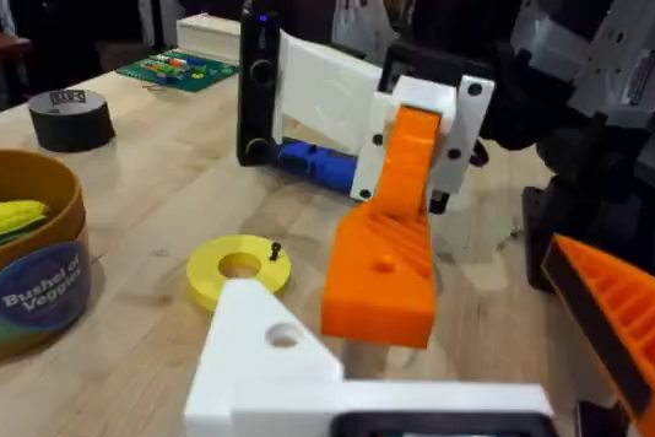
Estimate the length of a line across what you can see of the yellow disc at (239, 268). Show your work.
Physical size ≈ 8.7 cm
Edges: (188, 281), (287, 256)
Apparent size = √((287 − 188)² + (281 − 256)²) = 102 px
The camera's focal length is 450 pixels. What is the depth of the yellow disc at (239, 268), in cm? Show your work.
Depth = focal length × physical size / apparent size = 450 × 8.7 / 102 = 38.4 cm
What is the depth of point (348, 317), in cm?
14.8
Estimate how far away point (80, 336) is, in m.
0.329
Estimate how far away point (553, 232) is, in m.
0.455
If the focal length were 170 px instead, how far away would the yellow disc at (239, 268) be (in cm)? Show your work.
Depth = focal length × physical size / apparent size = 170 × 8.7 / 102 = 14.5 cm
